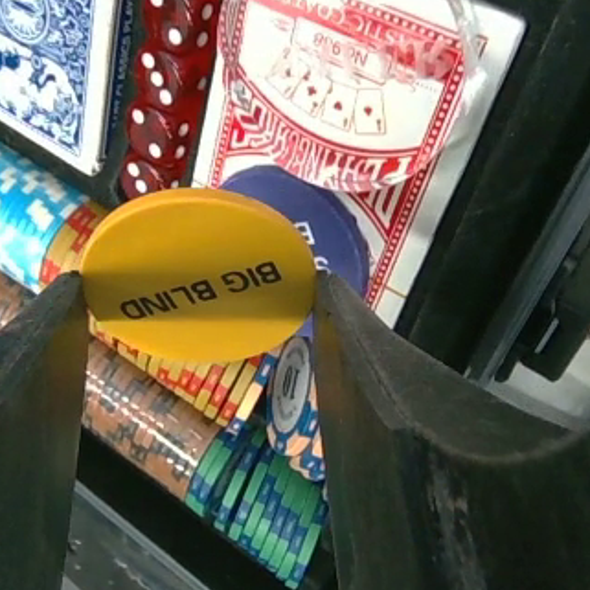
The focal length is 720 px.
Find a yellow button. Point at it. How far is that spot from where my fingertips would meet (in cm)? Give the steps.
Where the fingertips would meet: at (205, 289), depth ~ 14.9 cm
Yellow button: at (195, 272), depth ~ 14.4 cm
Forward = object depth - fingertip depth = 14.4 - 14.9 = -0.5 cm
Right of the fingertips ~ -0.2 cm
Down from the fingertips ~ -0.4 cm
Straight-line distance = sqrt(forward**2 + right**2 + down**2) = sqrt((-0.5)**2 + (-0.2)**2 + (-0.4)**2) = 0.7 cm
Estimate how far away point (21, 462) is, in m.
0.089
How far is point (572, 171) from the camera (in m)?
0.124
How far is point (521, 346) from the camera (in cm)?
13.6
